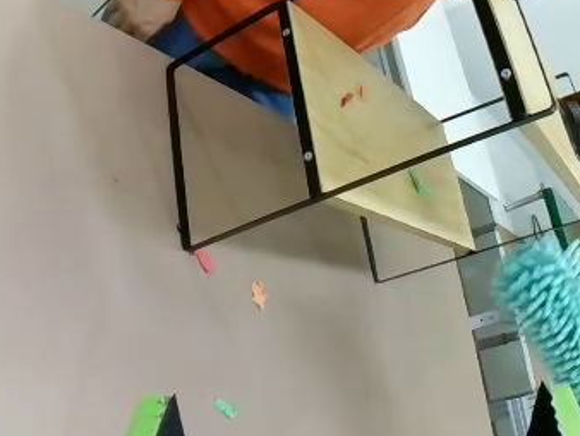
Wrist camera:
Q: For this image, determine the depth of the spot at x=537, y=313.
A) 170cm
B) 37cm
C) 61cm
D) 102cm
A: C) 61cm
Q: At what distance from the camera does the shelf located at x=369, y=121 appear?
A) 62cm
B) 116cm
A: A) 62cm
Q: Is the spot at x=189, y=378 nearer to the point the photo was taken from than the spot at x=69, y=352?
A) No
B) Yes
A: A) No
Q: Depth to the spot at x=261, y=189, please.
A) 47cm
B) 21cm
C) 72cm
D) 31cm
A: C) 72cm
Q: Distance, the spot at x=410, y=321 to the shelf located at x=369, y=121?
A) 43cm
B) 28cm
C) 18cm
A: A) 43cm
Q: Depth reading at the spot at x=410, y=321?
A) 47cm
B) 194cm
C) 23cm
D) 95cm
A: D) 95cm
